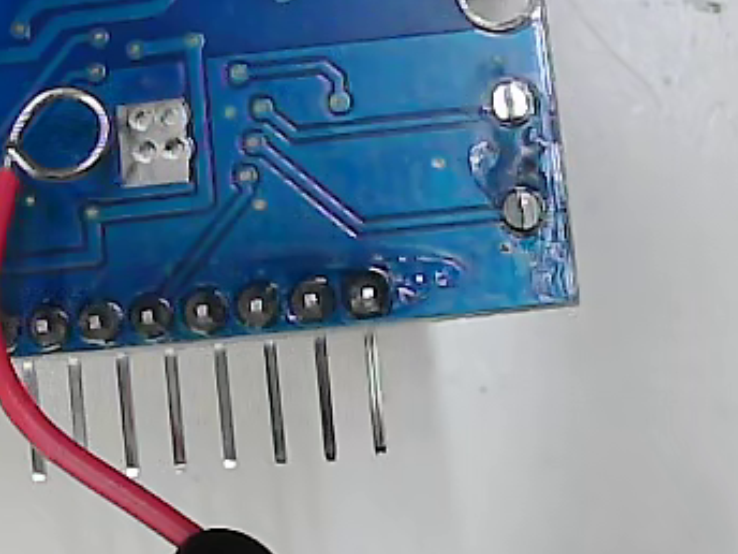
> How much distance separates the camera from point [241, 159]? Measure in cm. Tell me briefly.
The camera sees point [241, 159] at a depth of 14.4 cm.
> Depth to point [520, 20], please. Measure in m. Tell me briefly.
From the viewpoint of this photo, point [520, 20] is 0.145 m away.
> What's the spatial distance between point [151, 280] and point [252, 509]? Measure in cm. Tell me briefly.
Measured point to point, point [151, 280] and point [252, 509] are 8.4 cm apart.
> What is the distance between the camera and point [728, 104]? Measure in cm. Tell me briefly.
In camera coordinates, point [728, 104] has a depth of 22.2 cm.
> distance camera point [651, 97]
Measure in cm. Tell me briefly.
The camera sees point [651, 97] at a depth of 22.3 cm.
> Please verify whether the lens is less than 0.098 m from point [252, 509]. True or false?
false
